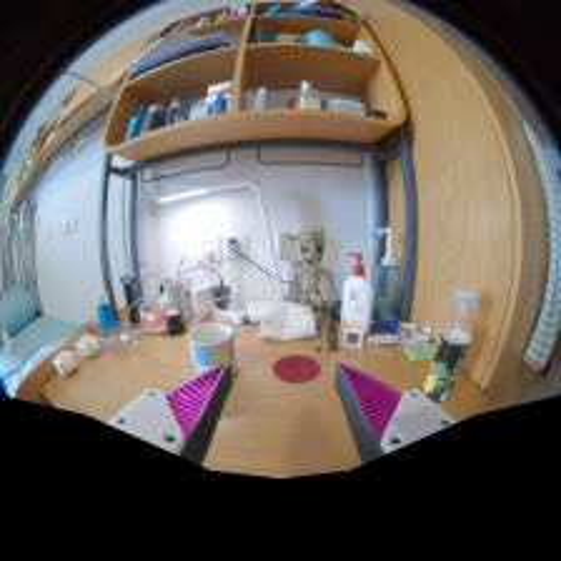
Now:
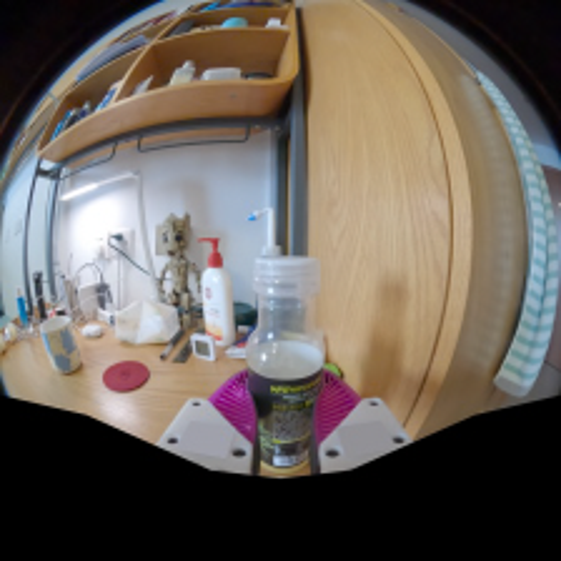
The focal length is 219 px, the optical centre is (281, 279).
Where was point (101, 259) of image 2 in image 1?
[210, 261]
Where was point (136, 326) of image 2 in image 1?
[282, 325]
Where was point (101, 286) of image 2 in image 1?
[221, 289]
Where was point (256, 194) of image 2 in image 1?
[361, 208]
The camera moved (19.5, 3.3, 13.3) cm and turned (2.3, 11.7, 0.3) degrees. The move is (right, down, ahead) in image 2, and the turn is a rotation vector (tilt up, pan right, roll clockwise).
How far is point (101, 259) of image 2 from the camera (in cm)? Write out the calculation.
Match in image 1: (210, 261)
Lens distortion: too large to triangulate
Estimated depth ~ 51.0 cm
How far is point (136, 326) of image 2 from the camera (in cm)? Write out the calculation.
Match in image 1: (282, 325)
Lens distortion: too large to triangulate
Estimated depth ~ 36.4 cm
